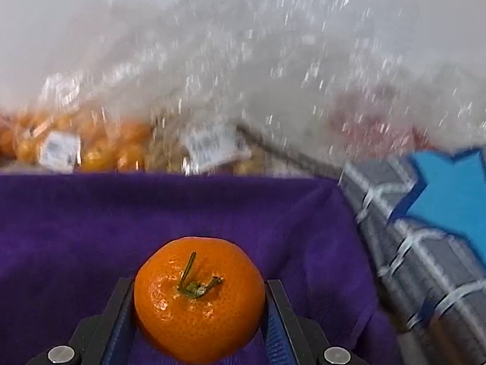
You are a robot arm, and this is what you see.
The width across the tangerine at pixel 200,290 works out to 3.9cm.
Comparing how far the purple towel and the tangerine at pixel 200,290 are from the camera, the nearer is the tangerine.
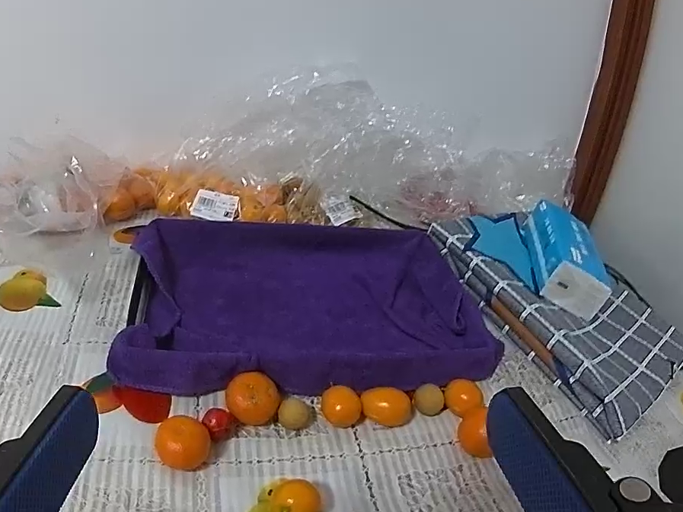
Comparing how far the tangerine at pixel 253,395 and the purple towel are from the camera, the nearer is the tangerine.
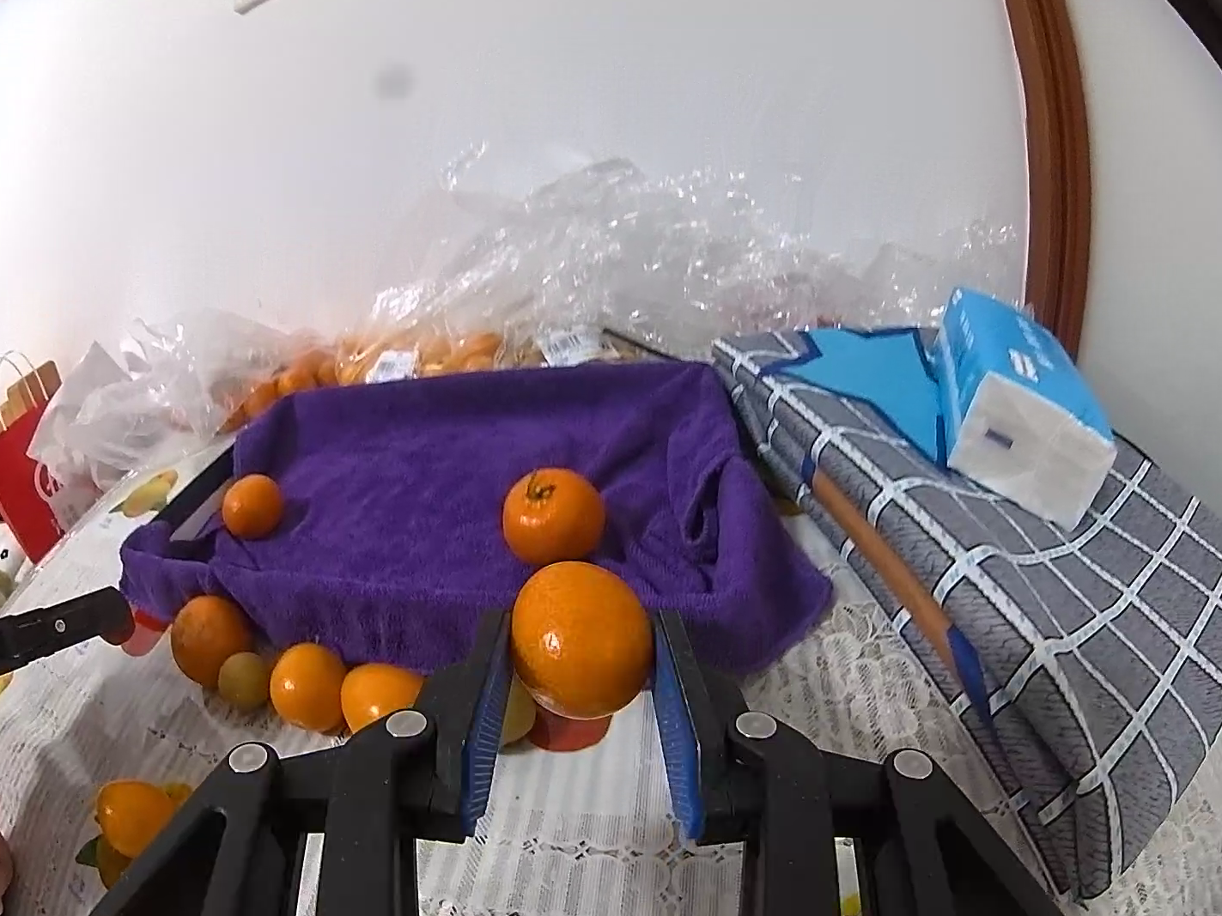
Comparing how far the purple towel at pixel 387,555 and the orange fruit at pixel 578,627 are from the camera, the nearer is the orange fruit.
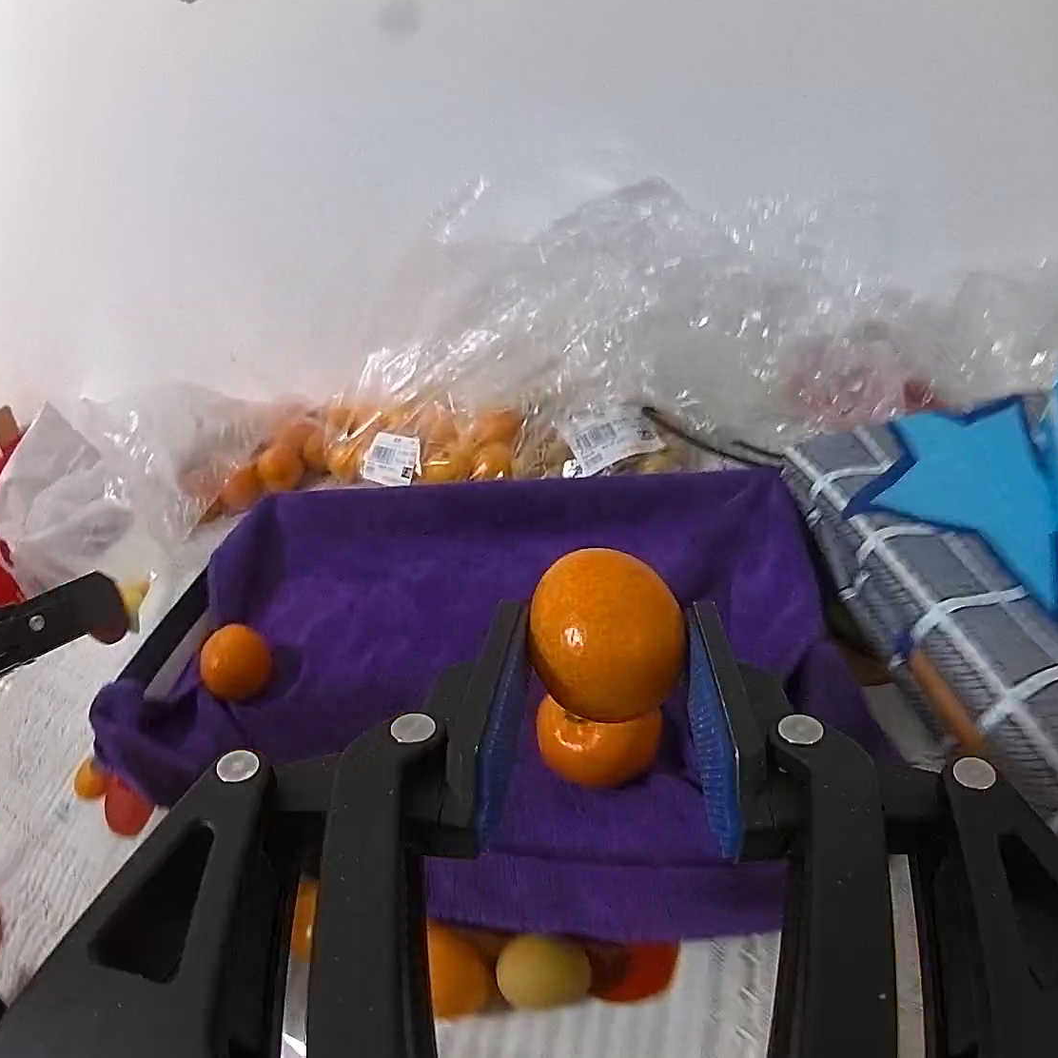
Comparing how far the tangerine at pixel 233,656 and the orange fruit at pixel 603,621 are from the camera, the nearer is the orange fruit.
